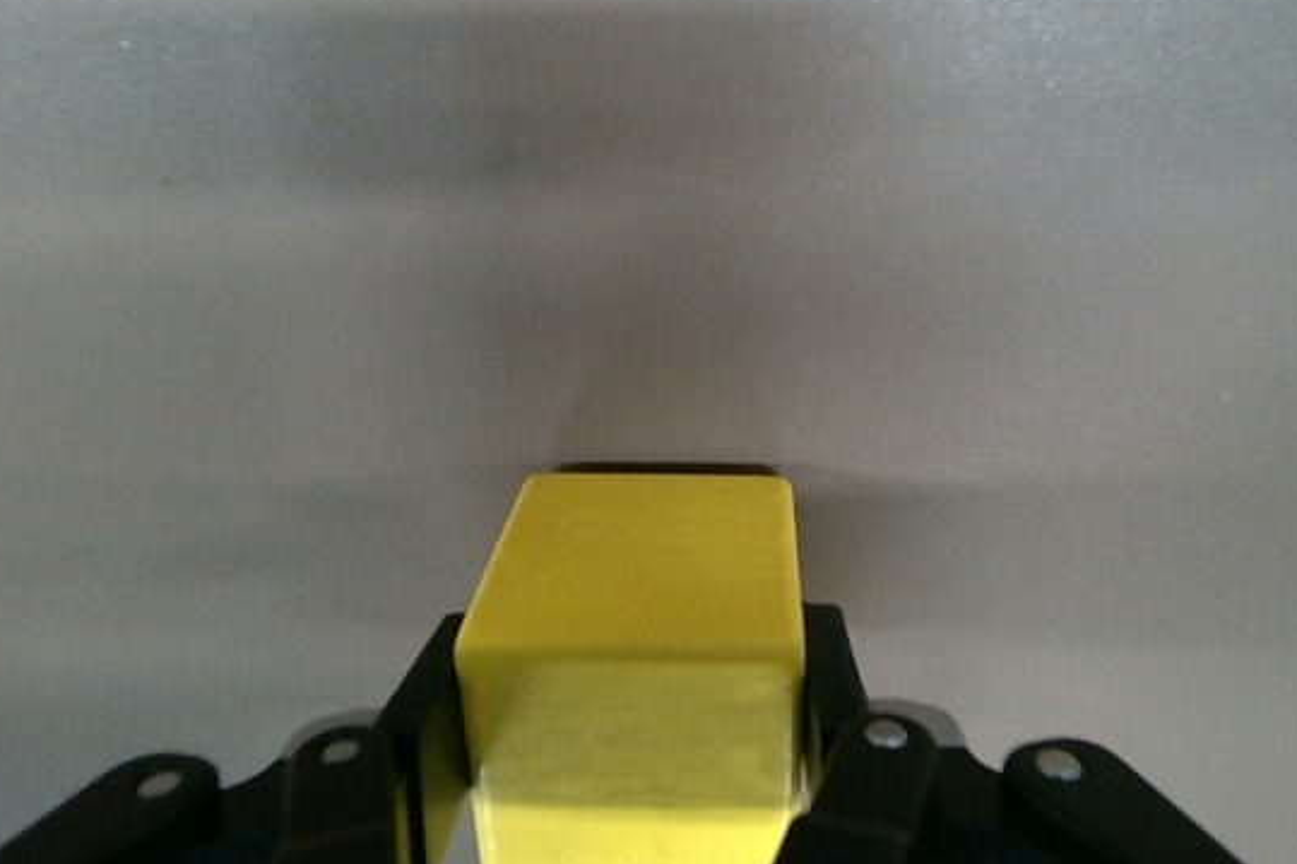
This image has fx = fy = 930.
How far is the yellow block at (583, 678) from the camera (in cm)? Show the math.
Real span ≈ 4.9 cm
Edge pixels: (458, 678), (802, 678)
Apparent span = 802 − 458 = 344 px
Distance from the camera = focal length × real span / apparent span = 930 × 4.9 / 344 = 13.2 cm
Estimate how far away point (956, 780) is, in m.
0.112
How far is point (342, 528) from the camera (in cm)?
19.2
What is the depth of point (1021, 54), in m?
0.157
